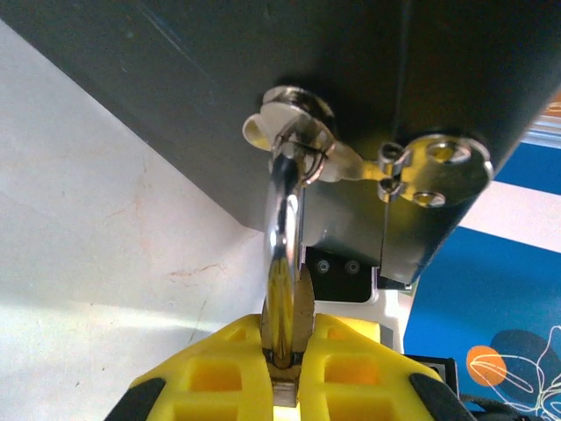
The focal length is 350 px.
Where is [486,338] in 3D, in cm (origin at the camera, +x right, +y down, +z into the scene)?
(35.0, 22.0, 58.2)

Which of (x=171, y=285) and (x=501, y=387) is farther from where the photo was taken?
(x=501, y=387)

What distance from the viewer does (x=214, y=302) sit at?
0.169 meters

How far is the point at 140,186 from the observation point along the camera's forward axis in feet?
0.338

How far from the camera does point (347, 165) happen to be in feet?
0.239

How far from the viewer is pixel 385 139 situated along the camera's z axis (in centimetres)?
6.3

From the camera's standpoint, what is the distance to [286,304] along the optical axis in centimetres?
7.1

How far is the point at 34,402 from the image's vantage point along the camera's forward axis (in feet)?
0.291

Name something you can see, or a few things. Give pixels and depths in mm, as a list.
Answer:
- padlock [283, 254]: 66 mm

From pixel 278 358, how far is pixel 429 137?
5.2cm

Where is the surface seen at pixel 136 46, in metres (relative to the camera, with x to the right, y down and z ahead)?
(-0.026, -0.029, 0.060)

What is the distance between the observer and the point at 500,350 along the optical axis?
572 millimetres

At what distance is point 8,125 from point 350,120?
6.5 centimetres

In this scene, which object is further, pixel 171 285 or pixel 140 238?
pixel 171 285

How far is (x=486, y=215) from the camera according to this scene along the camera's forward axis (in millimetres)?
656

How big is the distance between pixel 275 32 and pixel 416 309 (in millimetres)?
657

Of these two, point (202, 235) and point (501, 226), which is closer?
point (202, 235)
